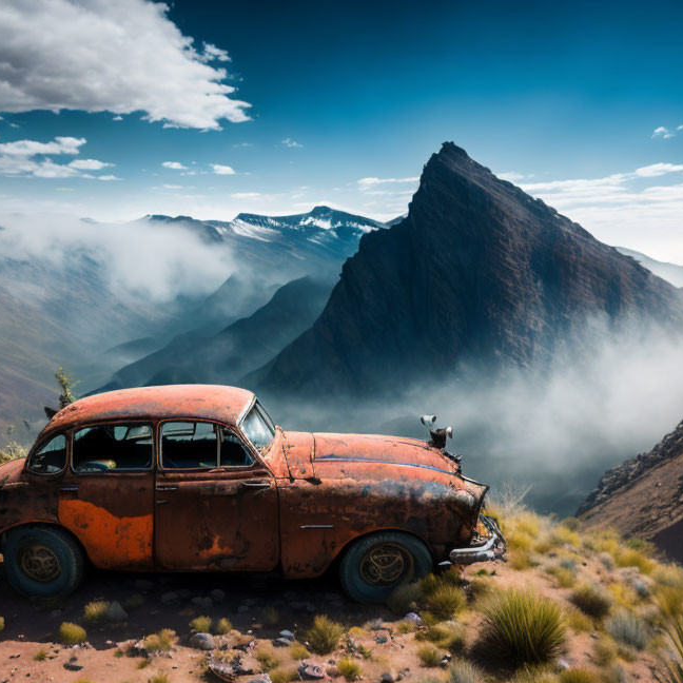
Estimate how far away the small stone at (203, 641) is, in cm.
420.3
